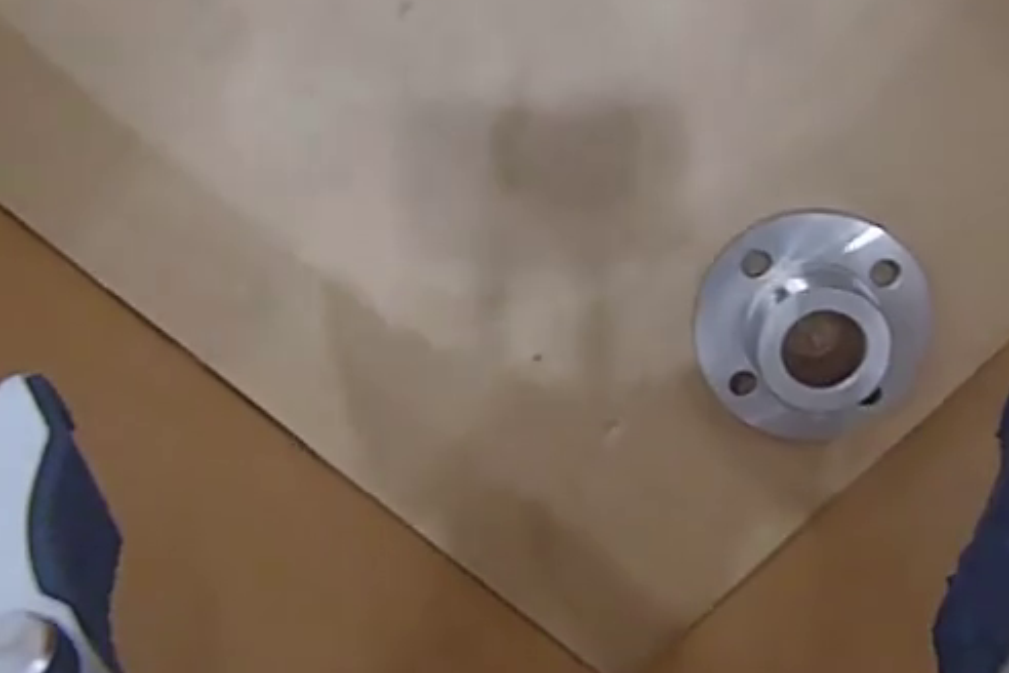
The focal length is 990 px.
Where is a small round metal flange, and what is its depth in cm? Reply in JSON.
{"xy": [811, 312], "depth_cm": 23.5}
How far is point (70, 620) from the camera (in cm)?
8.6
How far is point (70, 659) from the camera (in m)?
0.081
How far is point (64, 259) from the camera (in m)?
0.255
